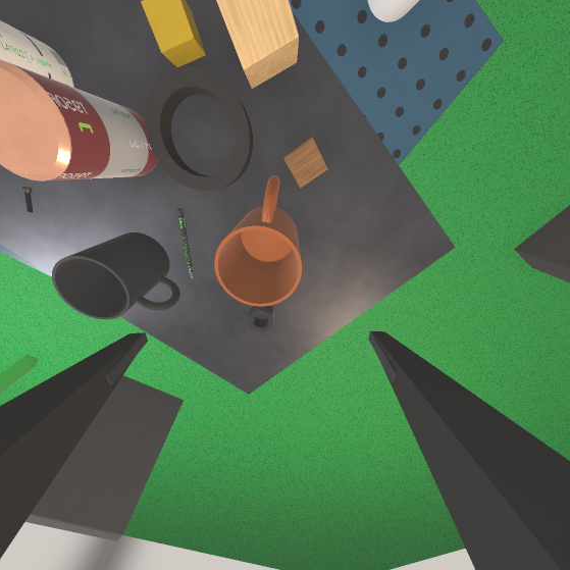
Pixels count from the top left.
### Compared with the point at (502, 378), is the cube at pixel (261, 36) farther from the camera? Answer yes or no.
No

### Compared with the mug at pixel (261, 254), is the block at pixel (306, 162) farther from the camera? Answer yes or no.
No

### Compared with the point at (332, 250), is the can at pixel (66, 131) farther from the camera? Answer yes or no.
No

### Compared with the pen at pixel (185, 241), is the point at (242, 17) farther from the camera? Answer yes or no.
No

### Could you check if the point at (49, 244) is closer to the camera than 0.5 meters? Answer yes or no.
Yes

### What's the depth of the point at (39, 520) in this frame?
87.4 centimeters

